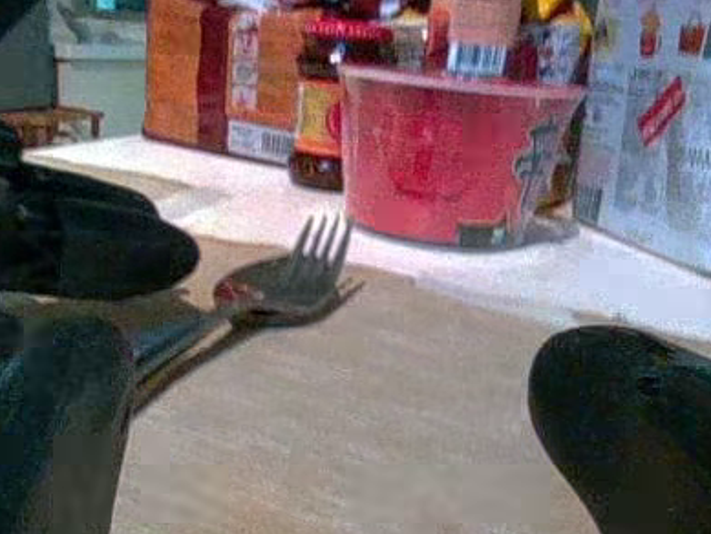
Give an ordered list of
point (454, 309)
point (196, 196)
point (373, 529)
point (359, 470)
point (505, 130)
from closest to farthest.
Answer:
point (373, 529), point (359, 470), point (454, 309), point (505, 130), point (196, 196)

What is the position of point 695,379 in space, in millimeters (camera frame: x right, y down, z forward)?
(36, 12, 80)

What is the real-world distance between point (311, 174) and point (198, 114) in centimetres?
14.0

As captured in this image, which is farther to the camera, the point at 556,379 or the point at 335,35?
the point at 335,35

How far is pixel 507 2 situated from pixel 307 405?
0.912 feet

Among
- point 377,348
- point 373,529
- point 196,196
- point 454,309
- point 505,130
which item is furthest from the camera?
point 196,196

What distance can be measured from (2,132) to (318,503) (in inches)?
4.73

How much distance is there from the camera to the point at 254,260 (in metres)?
0.324

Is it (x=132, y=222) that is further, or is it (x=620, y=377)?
(x=132, y=222)

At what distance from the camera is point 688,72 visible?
388mm

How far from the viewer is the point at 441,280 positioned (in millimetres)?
331

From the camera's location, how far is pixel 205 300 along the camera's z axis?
27.1 centimetres

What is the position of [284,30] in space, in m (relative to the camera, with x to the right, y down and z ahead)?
(-0.052, -0.168, 0.531)

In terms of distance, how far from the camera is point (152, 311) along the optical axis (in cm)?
25.0

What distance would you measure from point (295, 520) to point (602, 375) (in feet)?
0.292

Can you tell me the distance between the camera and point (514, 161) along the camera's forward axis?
14.69 inches

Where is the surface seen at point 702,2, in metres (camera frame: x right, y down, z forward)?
(0.164, -0.125, 0.374)

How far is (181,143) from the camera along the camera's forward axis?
0.598 metres

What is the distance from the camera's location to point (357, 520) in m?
0.159

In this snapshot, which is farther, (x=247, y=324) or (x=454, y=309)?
(x=454, y=309)

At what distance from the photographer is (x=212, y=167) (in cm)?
53.8

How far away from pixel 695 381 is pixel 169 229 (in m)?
0.176
